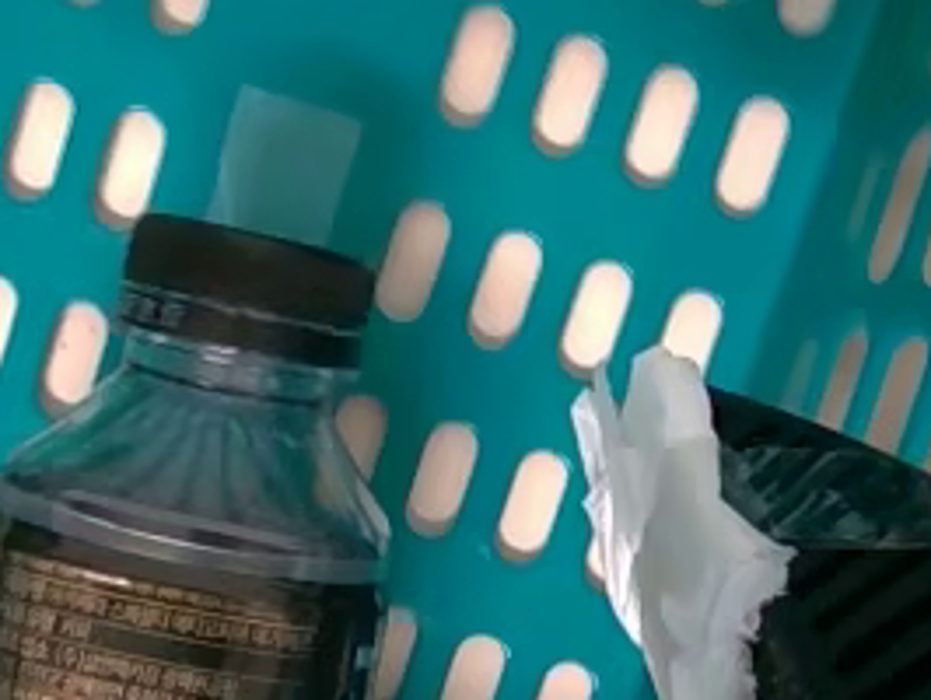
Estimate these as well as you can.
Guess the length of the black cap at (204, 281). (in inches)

1.5

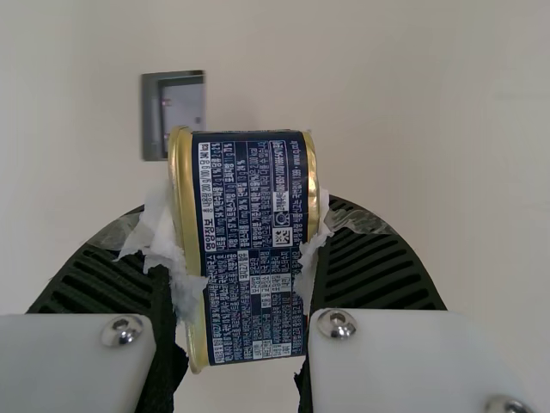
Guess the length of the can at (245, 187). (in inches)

3.2

